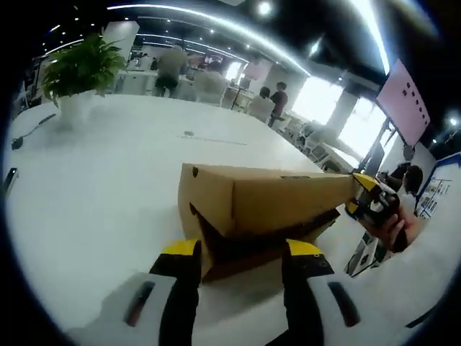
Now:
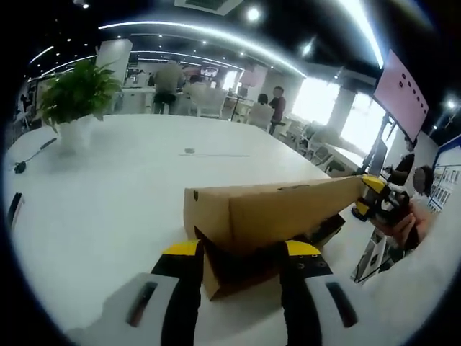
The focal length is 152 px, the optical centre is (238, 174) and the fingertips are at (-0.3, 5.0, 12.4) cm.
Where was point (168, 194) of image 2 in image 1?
[165, 173]
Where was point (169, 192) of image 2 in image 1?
[166, 170]
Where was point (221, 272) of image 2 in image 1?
[216, 249]
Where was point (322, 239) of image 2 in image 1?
[315, 229]
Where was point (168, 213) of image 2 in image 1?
[163, 191]
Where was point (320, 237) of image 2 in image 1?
[314, 226]
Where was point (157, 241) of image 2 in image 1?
[149, 219]
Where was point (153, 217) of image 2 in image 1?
[147, 194]
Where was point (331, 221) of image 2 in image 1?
[327, 214]
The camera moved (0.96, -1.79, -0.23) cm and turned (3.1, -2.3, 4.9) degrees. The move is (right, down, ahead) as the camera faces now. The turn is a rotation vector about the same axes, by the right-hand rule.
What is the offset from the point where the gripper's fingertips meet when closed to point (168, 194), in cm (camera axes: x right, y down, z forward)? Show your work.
Same point in image 1: (165, 173)
Lens distortion: small
Corrected for the turn = (165, 173) rotated by (-3.1, 2.3, -4.9) degrees = (173, 187)
Shift in y = 187 - 194 = -7 px, too small to triangulate
Estimated depth ≈ 32.2 cm
Right of the camera ≈ -15.9 cm
Down from the camera ≈ 4.6 cm
From the fingertips = (right, down, depth) - fingertips = (-15.9, 4.6, 32.2) - (-0.3, 5.0, 12.4) = (-15.6, -0.4, 19.8) cm
Between the fingers? no
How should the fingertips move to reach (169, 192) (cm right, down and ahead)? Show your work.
Same point in image 1: (166, 170)
Lens distortion: small
Corrected for the turn = (166, 170) rotated by (-3.1, 2.3, -4.9) degrees = (174, 184)
Shift in y = 184 - 192 = -8 px, too small to triangulate
Estimated depth ≈ 33.0 cm
Right of the camera ≈ -16.0 cm
Down from the camera ≈ 4.0 cm
From the fingertips = (right, down, depth) - fingertips = (-16.0, 4.0, 33.0) - (-0.3, 5.0, 12.4) = (-15.7, -1.0, 20.6) cm
Between the fingers? no
